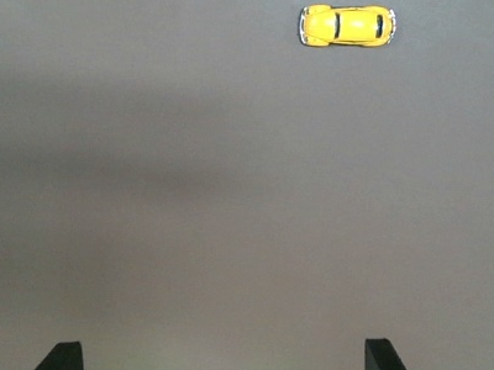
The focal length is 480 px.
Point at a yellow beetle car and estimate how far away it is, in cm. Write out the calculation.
Position in the image: (324, 24)
Edge pixels: (299, 25), (395, 25)
Size in the image = 395 − 299 = 96 px
Actual size ≈ 11.3 cm
Depth = focal length × actual size / size in the image = 480 × 11.3 / 96 = 56.5 cm
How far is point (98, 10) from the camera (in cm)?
57.7
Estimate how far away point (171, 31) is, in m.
0.583
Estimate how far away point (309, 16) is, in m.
0.556
